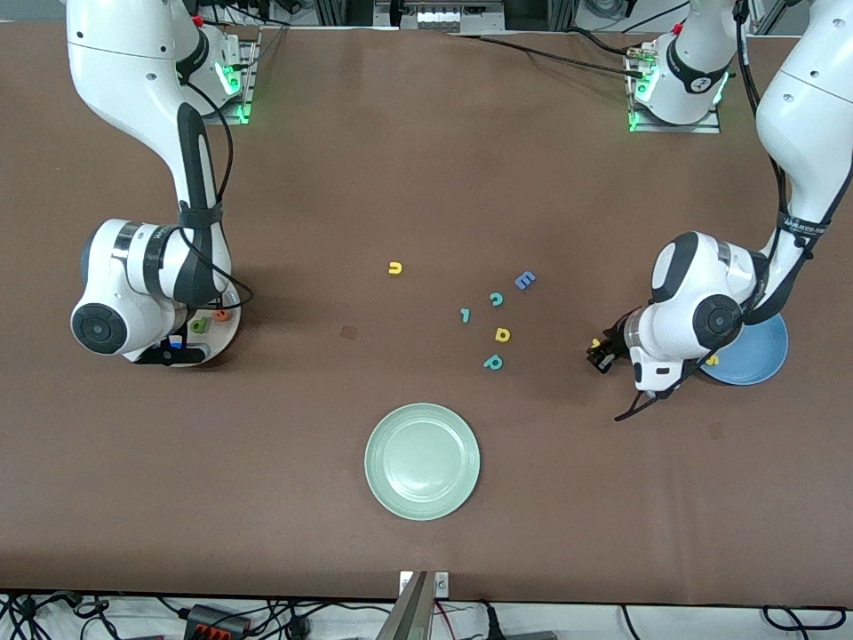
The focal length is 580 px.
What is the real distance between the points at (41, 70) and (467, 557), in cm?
137.4
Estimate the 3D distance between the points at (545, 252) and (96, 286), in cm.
78.8
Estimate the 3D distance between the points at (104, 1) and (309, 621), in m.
0.91
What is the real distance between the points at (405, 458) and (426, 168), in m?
0.60
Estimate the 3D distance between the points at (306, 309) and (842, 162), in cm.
87.0
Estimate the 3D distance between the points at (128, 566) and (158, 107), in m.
0.75
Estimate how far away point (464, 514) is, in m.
1.00
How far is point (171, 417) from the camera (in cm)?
105.5
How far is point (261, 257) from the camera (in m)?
1.16
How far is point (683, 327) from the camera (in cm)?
74.0
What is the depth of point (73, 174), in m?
1.22
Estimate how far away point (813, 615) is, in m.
0.96
